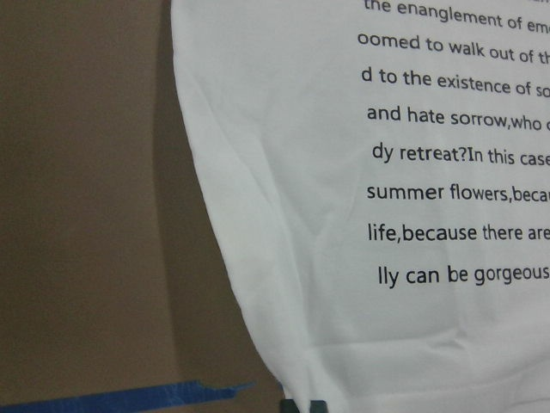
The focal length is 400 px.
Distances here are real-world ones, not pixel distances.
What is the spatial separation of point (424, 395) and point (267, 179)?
0.136 m

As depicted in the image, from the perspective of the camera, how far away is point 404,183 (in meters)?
0.220

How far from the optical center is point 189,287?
188 mm

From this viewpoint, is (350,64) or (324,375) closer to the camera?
(324,375)

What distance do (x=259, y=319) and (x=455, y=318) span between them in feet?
0.370

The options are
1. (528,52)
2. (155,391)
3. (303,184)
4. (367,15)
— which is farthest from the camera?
(528,52)

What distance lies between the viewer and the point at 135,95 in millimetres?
197

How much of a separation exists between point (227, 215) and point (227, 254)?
0.018 meters

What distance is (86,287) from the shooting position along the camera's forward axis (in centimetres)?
17.9

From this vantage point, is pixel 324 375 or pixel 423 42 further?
pixel 423 42

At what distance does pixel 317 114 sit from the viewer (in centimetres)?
21.5

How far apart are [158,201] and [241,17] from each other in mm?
108

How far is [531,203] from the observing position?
0.236 meters

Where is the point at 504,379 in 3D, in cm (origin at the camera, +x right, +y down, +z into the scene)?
(12.2, 9.1, 21.2)

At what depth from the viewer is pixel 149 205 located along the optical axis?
0.624ft

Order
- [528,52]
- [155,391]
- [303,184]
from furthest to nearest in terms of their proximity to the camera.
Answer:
[528,52] → [303,184] → [155,391]

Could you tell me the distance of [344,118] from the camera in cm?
21.8

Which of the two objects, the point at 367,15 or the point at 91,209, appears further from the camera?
the point at 367,15

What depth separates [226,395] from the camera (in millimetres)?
185

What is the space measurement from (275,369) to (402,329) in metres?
0.078

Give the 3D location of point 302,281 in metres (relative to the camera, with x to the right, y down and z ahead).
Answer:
(0.013, 0.036, 0.198)

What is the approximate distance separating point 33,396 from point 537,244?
0.883 ft

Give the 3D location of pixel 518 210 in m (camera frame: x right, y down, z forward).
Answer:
(0.142, 0.001, 0.233)
